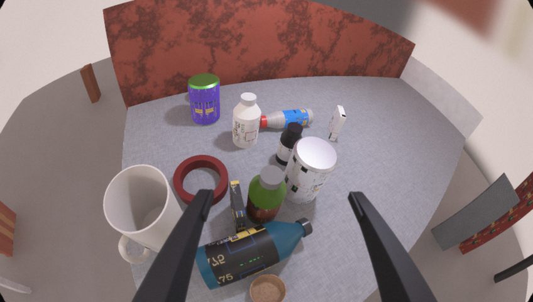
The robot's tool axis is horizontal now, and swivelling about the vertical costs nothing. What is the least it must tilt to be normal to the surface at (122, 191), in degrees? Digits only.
1
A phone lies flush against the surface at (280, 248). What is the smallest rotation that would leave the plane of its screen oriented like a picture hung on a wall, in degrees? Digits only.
60
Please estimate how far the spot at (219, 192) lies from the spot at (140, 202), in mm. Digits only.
138
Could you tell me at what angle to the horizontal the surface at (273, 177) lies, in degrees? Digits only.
0
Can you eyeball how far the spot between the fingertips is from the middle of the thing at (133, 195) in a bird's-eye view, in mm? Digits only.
157
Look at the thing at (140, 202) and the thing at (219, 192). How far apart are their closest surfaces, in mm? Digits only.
16
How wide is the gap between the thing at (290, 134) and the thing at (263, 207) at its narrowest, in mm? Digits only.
88
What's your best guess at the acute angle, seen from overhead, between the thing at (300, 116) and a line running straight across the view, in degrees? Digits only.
20
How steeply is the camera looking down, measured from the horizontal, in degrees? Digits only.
48
